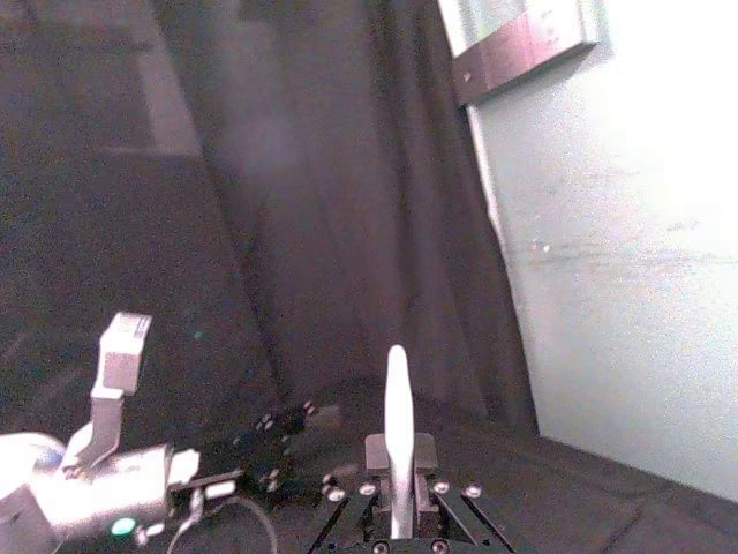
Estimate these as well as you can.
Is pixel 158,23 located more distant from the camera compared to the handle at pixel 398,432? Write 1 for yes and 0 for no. 1
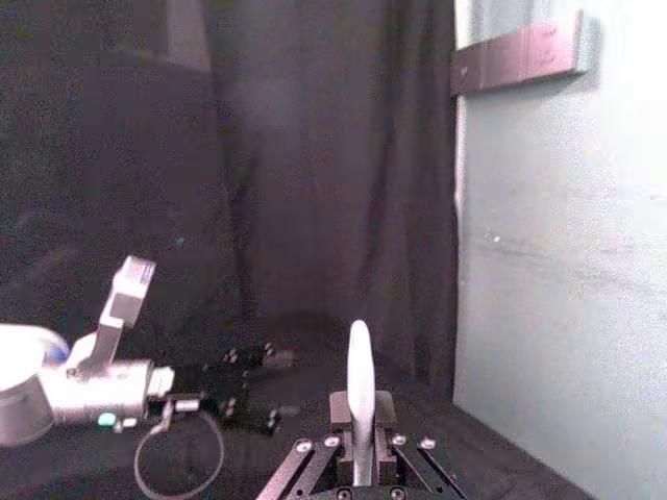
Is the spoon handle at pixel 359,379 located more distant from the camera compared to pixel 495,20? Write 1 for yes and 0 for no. 0
